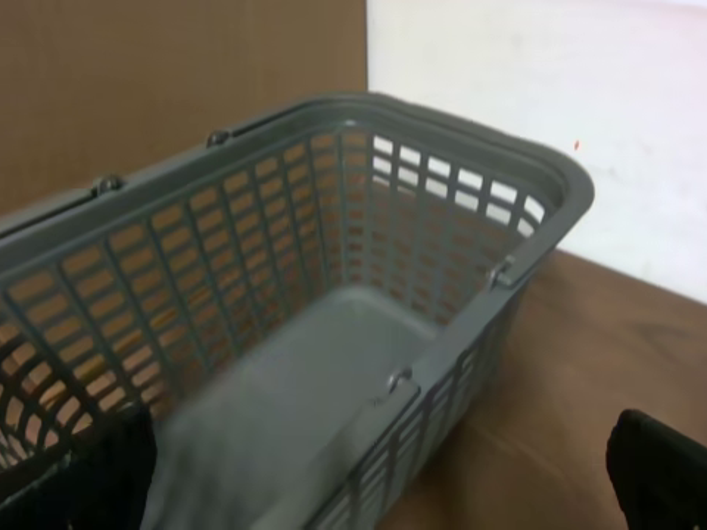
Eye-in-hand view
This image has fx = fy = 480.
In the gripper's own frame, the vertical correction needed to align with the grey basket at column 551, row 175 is 3.1 cm down.
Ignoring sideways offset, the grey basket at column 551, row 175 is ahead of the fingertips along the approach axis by 30.3 cm.
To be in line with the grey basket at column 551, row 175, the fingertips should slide 13.7 cm right.
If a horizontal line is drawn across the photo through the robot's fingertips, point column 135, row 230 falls above it.
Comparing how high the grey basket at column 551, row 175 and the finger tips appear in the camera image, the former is higher.
